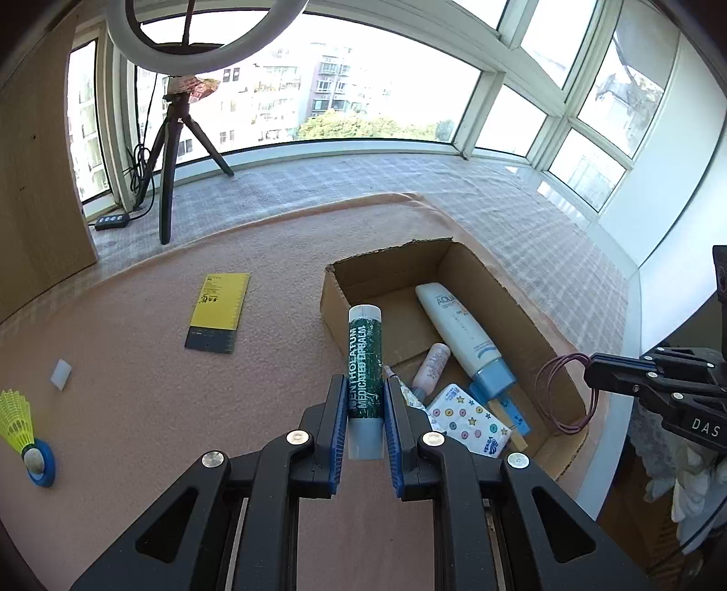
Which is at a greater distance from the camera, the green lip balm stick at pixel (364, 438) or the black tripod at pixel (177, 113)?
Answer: the black tripod
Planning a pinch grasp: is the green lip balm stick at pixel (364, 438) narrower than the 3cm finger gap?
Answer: yes
